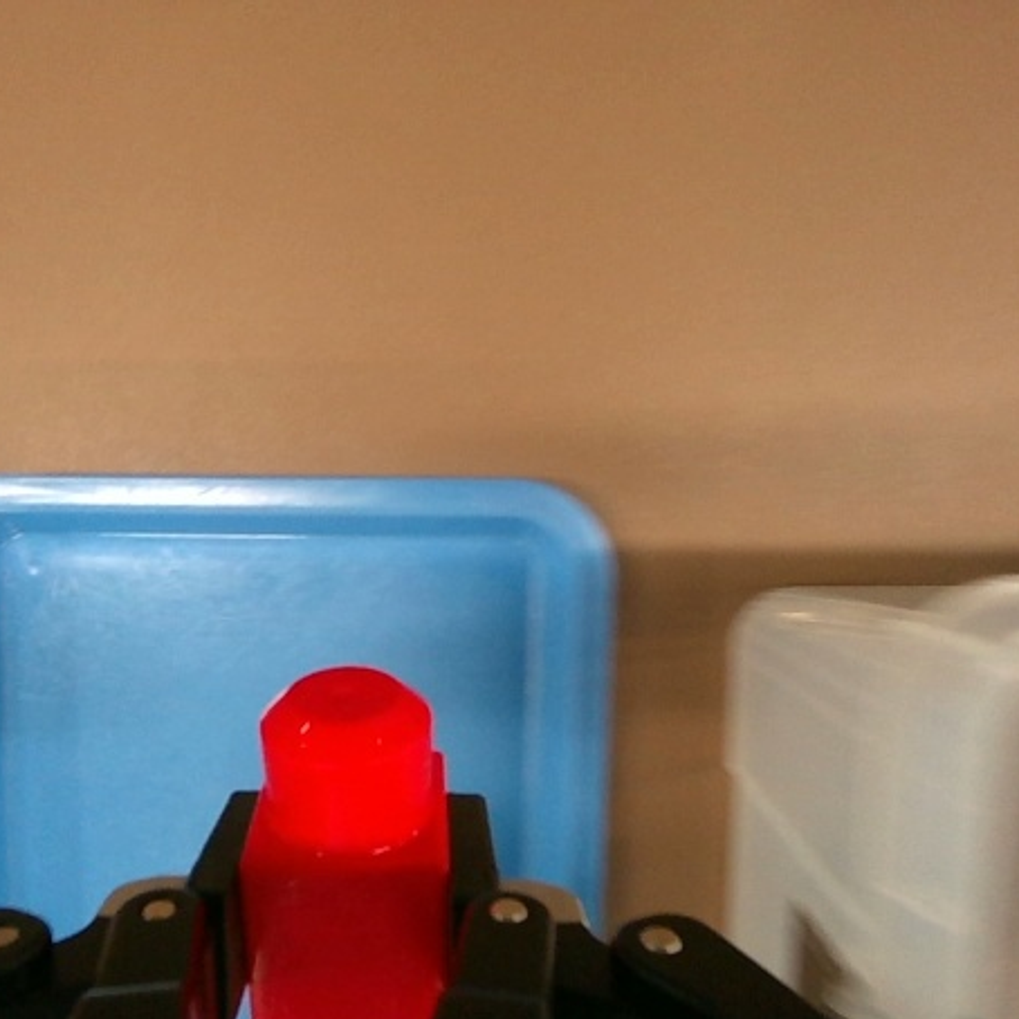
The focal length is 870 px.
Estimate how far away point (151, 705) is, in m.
0.351
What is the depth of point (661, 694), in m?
0.351
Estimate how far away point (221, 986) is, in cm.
12.6
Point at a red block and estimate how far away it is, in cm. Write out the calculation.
Pixel: (344, 887)
Endpoints: (241, 865), (449, 859)
Size in pixels = √((449 − 241)² + (865 − 859)²) = 208 px
Physical size ≈ 3.1 cm
Depth = focal length × physical size / size in pixels = 870 × 3.1 / 208 = 13.0 cm
